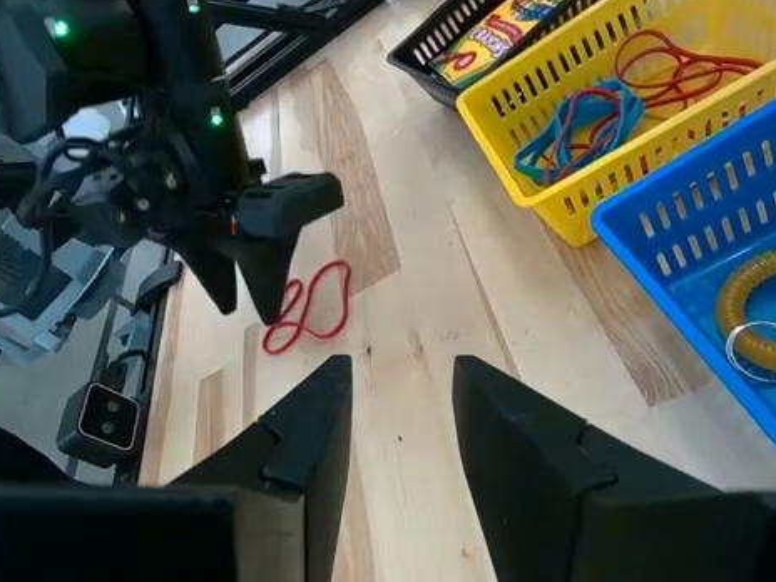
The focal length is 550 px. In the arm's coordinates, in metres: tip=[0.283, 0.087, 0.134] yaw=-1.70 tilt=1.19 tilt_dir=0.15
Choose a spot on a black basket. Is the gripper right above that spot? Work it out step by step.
Black basket: at (415, 57)
Going straight down, the gripper lands at: (610, 561)
Error right in the image: about -0.024 m
Error up in the image: about 0.348 m
Image right, in the arm's axes = (cos(yaw), sin(yaw)) = (cos(-1.70), sin(-1.70)) = (-0.129, -0.992)
Image up, in the arm's axes = (-sin(yaw), cos(yaw)) = (0.992, -0.129)
Move = error right * image right + error up * image up = -0.024 * (-0.129, -0.992) + 0.348 * (0.992, -0.129) = (0.348, -0.021) m
Goal = tip + move = (0.283, 0.087) + (0.348, -0.021) = (0.631, 0.066) m
Distance to move = sqrt(0.348^2 + (-0.021)^2) = 0.349 m
Lined up (within 0.02 m)? 0.349 >= 0.02, so no
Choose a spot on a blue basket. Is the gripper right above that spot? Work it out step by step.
Blue basket: at (731, 204)
Going straight down, the gripper lands at: (610, 561)
Error right in the image: about 0.092 m
Error up in the image: about 0.114 m
Image right, in the arm's axes = (cos(yaw), sin(yaw)) = (cos(-1.70), sin(-1.70)) = (-0.129, -0.992)
Image up, in the arm's axes = (-sin(yaw), cos(yaw)) = (0.992, -0.129)
Move = error right * image right + error up * image up = 0.092 * (-0.129, -0.992) + 0.114 * (0.992, -0.129) = (0.101, -0.106) m
Goal = tip + move = (0.283, 0.087) + (0.101, -0.106) = (0.384, -0.019) m
Distance to move = sqrt(0.101^2 + (-0.106)^2) = 0.146 m
Lined up (within 0.02 m)? 0.146 >= 0.02, so no
